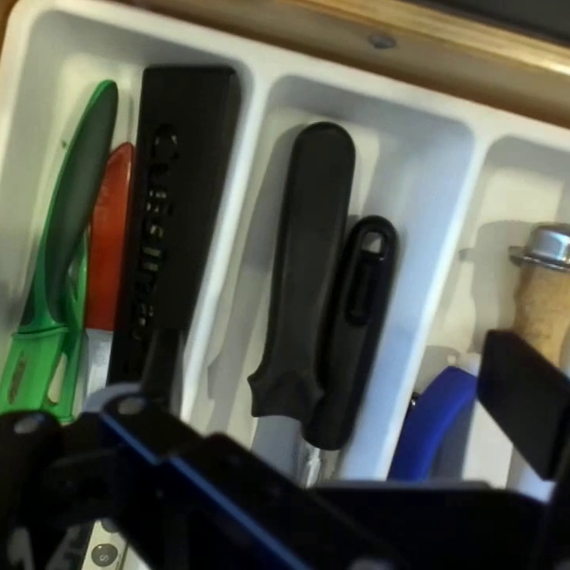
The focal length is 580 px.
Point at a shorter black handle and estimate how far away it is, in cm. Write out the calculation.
Pixel: (361, 295)
Endpoints: (327, 449), (378, 217)
Size in pixels = √((378 - 327)² + (449 - 217)²) = 238 px
Real size ≈ 11.1 cm
Distance from the camera = focal length · real size / size in pixels = 580 · 11.1 / 238 = 27.1 cm
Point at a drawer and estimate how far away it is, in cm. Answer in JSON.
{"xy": [431, 74], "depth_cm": 22.1}
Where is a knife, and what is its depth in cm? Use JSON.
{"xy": [44, 355], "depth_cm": 26.3}
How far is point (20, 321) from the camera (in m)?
0.276
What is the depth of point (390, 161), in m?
0.275
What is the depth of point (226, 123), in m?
0.241
